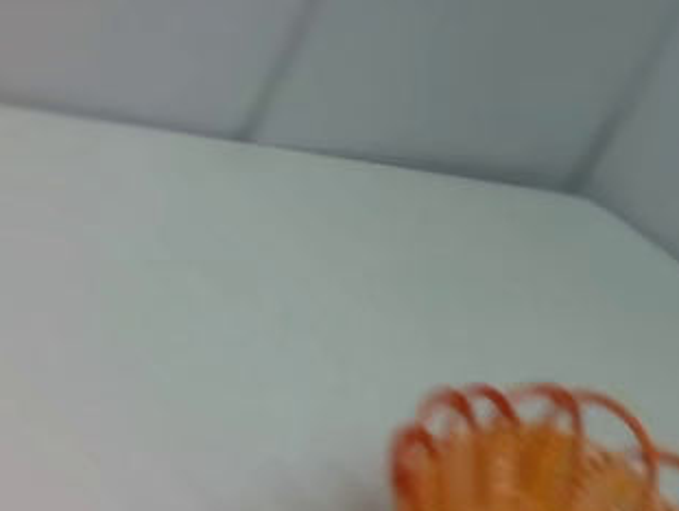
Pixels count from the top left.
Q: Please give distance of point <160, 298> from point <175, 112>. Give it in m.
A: 0.179
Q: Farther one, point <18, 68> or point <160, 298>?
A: point <18, 68>
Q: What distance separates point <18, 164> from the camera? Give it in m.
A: 0.469
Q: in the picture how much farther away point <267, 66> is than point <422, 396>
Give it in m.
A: 0.144
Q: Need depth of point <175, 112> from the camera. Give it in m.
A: 0.598
